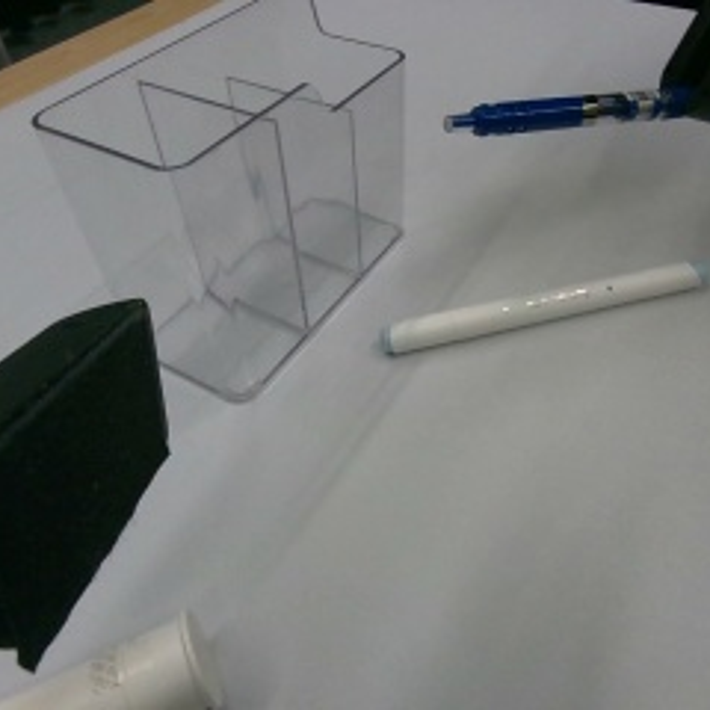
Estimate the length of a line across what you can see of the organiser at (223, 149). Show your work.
True size ≈ 12.9 cm
Edge pixels: (104, 275), (400, 120)
Size in pixels = √((400 − 104)² + (275 − 120)²) = 334 px
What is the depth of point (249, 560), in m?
0.203
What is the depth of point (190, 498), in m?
0.219
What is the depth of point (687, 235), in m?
0.312
